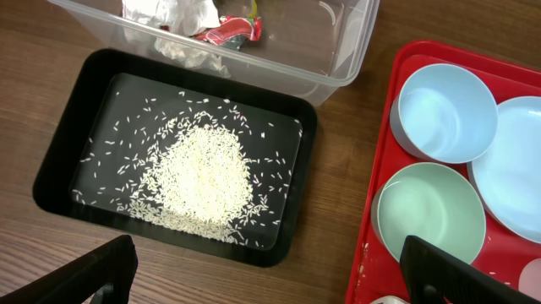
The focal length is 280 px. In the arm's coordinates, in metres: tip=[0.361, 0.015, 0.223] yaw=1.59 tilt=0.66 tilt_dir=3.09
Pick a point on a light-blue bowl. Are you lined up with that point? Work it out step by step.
Light-blue bowl: at (504, 172)
Where the gripper would land if it went straight down: (258, 220)
Error right in the image ≈ 0.316 m
Error up in the image ≈ 0.063 m
Image right, in the arm's axes = (cos(yaw), sin(yaw)) = (cos(1.59), sin(1.59)) = (-0.019, 1.000)
Image up, in the arm's axes = (-sin(yaw), cos(yaw)) = (-1.000, -0.019)
Move = error right × image right + error up × image up = 0.316 × (-0.019, 1.000) + 0.063 × (-1.000, -0.019) = (-0.069, 0.315) m
Target = tip + move = (0.361, 0.015) + (-0.069, 0.315) = (0.292, 0.330) m
Length of the move = √((-0.069)² + 0.315²) = 0.322 m
Lined up (within 0.02 m)? 0.322 ≥ 0.02, so no
